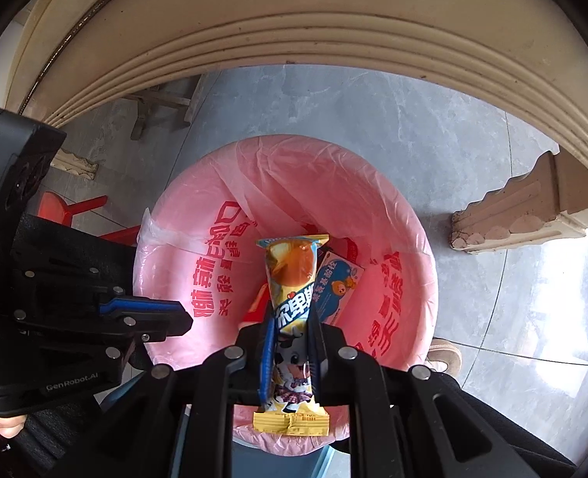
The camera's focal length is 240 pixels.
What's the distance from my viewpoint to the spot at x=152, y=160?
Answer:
567 millimeters
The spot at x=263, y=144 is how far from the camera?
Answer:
174 millimeters
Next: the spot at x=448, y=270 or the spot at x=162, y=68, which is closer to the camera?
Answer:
the spot at x=162, y=68
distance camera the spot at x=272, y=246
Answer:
114 millimeters
